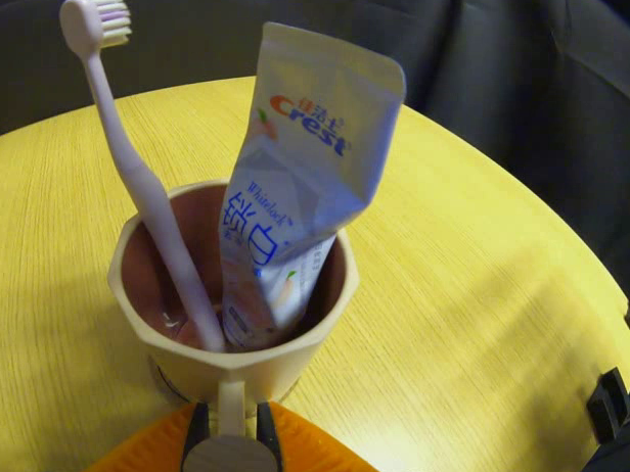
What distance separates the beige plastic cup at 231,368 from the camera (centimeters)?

8.1

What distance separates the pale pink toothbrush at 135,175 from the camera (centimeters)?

8.8

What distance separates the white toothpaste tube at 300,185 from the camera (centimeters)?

8.3

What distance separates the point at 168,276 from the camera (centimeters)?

11.7

